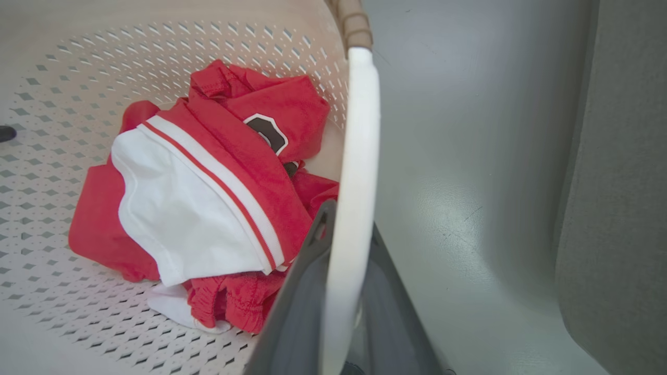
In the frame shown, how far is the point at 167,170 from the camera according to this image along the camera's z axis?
0.535 feet

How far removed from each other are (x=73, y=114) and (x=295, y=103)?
19.0cm

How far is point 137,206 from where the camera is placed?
17.0 centimetres

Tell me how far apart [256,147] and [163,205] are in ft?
0.230

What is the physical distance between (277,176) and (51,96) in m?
0.193

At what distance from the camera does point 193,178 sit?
15.8cm

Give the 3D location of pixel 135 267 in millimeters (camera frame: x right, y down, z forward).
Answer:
(-162, 67, 203)

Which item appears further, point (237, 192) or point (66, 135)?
point (66, 135)

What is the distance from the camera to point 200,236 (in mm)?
164

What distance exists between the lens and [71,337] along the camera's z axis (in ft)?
0.489

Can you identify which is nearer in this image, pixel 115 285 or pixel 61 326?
pixel 61 326

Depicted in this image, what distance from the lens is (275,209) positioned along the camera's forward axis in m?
0.169

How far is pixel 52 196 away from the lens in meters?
0.201

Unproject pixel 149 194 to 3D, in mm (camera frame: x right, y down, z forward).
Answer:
(-123, 5, 167)

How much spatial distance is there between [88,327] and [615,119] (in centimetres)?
39.3

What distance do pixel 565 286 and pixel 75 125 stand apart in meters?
0.415

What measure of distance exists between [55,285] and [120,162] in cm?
11.3

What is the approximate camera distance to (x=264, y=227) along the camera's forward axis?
0.163m

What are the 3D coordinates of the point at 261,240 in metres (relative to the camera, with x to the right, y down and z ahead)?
(-0.045, 0.035, 0.160)

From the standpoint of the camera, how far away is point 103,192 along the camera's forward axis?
0.183 meters
